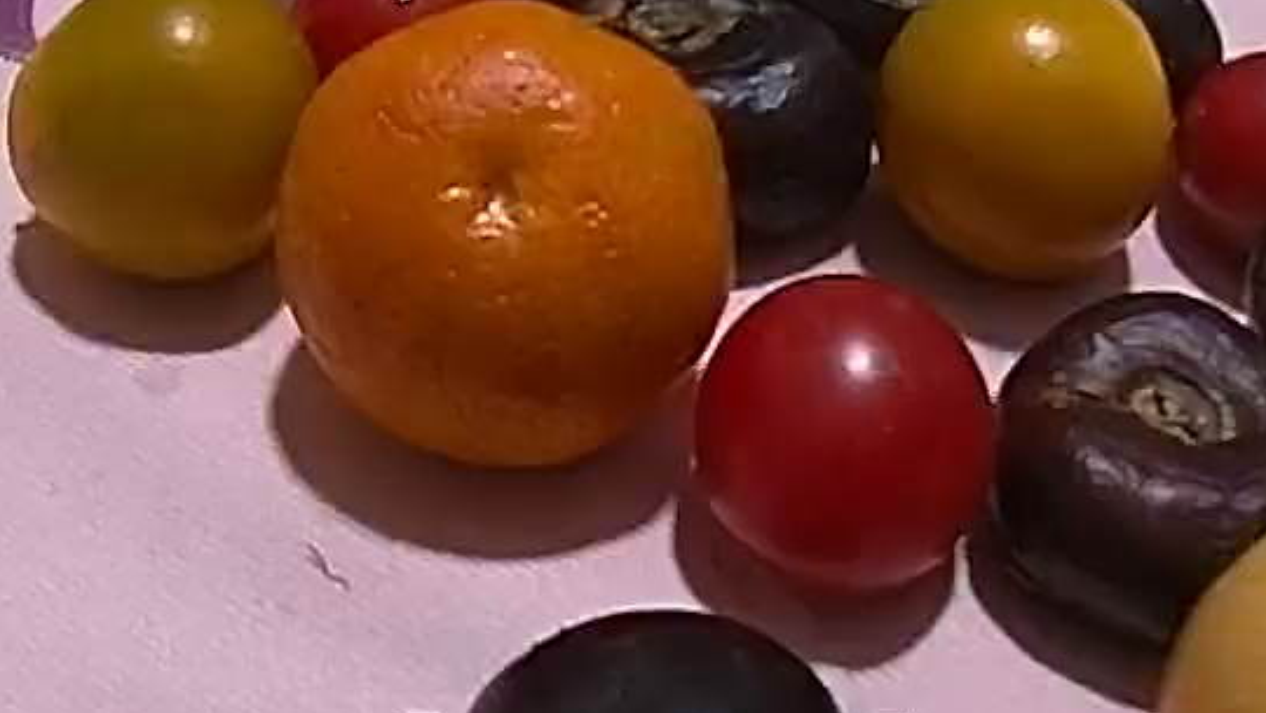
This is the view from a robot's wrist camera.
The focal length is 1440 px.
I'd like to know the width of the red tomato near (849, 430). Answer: It measures about 3.0 cm.
